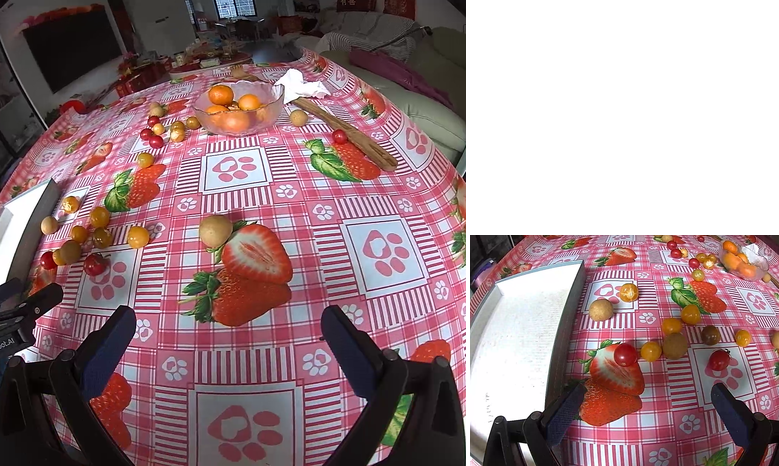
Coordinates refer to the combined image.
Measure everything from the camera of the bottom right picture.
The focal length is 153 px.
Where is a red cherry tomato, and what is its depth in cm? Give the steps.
Pixel: (625, 354)
Opposite edges: (613, 355), (638, 355)
Span in the image = 638 - 613 = 25 px
Real span: about 2.2 cm
Depth = focal length * real span / span in the image = 153 * 2.2 / 25 = 13.5 cm
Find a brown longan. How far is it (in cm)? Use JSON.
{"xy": [675, 346], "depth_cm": 14.0}
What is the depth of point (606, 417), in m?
0.118
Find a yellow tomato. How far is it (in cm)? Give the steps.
Pixel: (651, 351)
Opposite edges: (640, 351), (662, 351)
Span in the image = 662 - 640 = 22 px
Real span: about 2.1 cm
Depth = focal length * real span / span in the image = 153 * 2.1 / 22 = 14.6 cm
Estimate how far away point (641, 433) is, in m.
0.113
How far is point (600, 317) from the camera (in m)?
0.160
